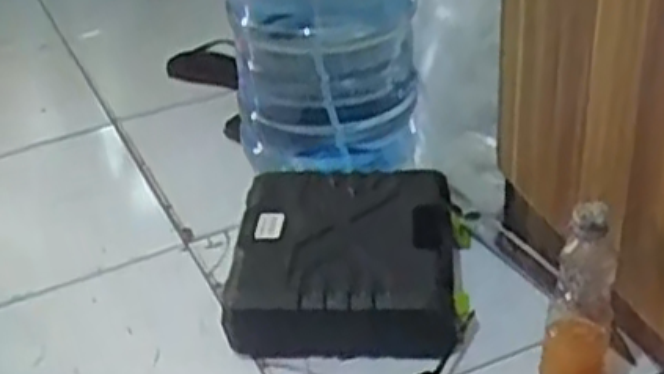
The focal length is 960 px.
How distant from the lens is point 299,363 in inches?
42.56

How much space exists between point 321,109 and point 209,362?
1.368 ft

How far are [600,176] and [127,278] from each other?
1.929ft

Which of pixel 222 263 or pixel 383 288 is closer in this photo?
pixel 383 288

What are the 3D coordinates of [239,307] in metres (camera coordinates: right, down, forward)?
(-0.103, 0.133, 1.063)

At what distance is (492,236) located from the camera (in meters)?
1.294

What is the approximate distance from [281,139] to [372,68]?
0.178 m

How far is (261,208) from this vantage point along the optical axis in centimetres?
119.3

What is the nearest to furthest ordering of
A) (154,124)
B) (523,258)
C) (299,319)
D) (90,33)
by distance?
(299,319)
(523,258)
(154,124)
(90,33)

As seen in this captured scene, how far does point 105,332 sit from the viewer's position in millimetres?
1123

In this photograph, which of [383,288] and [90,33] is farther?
[90,33]

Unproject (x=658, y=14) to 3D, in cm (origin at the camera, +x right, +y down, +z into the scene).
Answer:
(28.8, -15.1, 85.1)

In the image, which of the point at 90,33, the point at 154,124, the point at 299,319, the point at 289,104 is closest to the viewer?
the point at 299,319

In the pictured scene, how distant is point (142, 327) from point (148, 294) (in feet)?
0.176

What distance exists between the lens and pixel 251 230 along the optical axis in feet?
3.838

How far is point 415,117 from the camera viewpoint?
53.10 inches

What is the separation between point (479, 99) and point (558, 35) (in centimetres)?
26.2

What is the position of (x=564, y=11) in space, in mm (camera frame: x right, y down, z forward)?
(245, -185, 1020)

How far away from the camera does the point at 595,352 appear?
99.2 cm

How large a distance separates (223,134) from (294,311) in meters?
0.549

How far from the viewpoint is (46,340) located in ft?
3.485

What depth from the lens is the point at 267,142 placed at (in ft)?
4.632

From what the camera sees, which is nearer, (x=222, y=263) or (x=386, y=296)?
(x=386, y=296)
